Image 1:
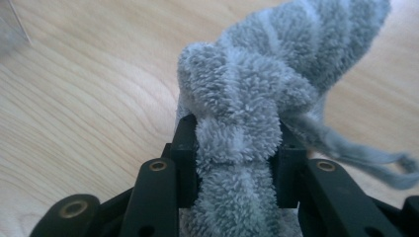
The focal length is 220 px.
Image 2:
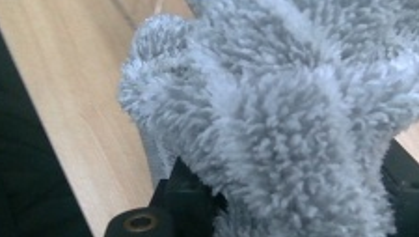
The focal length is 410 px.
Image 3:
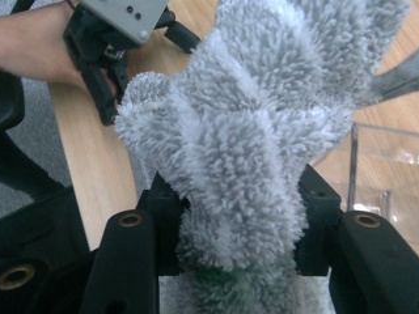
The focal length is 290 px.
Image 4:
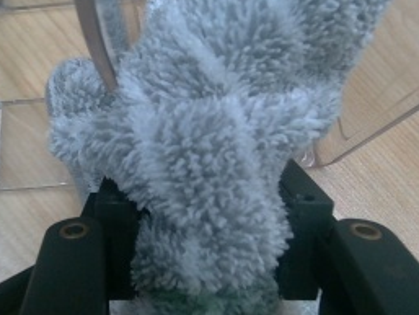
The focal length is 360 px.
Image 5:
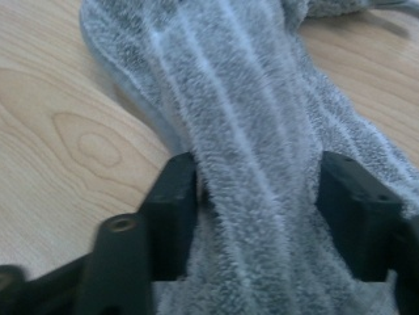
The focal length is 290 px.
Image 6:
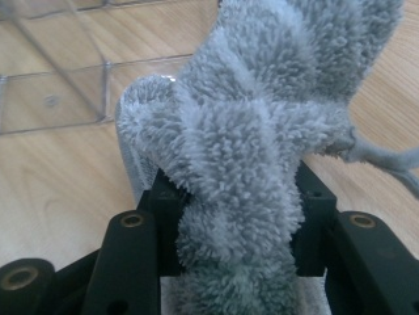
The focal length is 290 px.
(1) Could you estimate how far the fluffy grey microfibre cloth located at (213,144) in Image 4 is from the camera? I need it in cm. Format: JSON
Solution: {"estimate_cm": 7.3}
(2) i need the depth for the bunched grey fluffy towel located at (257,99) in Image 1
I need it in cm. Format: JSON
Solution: {"estimate_cm": 7.8}
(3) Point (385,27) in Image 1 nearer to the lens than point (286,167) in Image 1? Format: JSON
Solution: {"estimate": false}
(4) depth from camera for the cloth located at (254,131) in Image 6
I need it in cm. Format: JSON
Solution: {"estimate_cm": 7.8}
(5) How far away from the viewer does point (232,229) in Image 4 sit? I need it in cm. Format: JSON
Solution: {"estimate_cm": 7.3}
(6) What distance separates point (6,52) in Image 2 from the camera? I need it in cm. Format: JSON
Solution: {"estimate_cm": 36.3}
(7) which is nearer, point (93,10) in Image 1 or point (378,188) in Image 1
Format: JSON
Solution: {"estimate": "point (378,188) in Image 1"}
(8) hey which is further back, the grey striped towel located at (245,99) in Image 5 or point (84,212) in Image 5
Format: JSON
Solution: {"estimate": "point (84,212) in Image 5"}
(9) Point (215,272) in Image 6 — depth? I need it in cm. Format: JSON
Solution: {"estimate_cm": 7.8}
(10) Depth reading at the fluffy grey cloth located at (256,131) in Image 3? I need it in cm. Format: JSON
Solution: {"estimate_cm": 7.3}
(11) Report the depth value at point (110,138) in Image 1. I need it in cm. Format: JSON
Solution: {"estimate_cm": 15.9}
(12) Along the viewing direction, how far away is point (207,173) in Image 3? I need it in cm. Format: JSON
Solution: {"estimate_cm": 7.5}
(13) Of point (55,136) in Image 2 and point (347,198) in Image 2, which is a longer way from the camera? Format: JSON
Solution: {"estimate": "point (55,136) in Image 2"}
